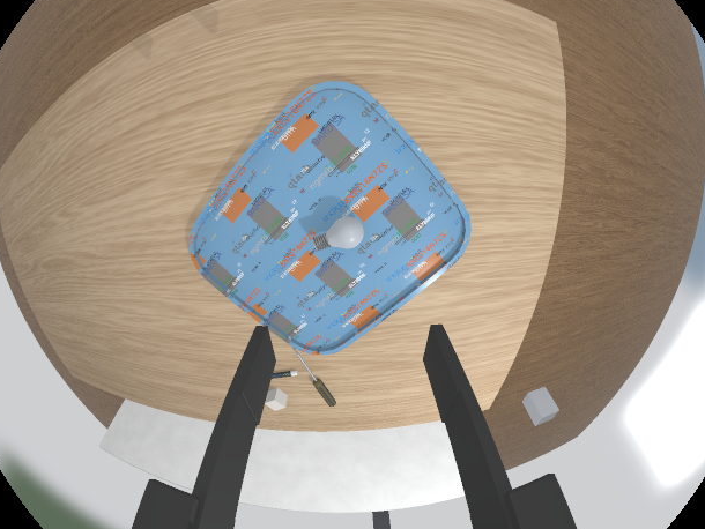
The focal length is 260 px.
- Which one is more distant from the lens: the bulb at (340, 235) or the cube at (276, 399)?
- the cube
- From where this photo was taken, how far away is the screwdriver at (319, 385)? Roughly is fine.
- 15 inches
- Is the spot at pixel (454, 295) nearer to the camera than the tray at (301, 199), or the other way round?
- the tray at (301, 199)
- Is the spot at pixel (507, 402) set back farther from the camera than the spot at pixel (97, 343)?
- yes
- The spot at pixel (298, 400) is less than 30 inches from camera, true?
- yes
- i need the depth for the pen at (284, 374)
Roughly is fine.
- 15 inches
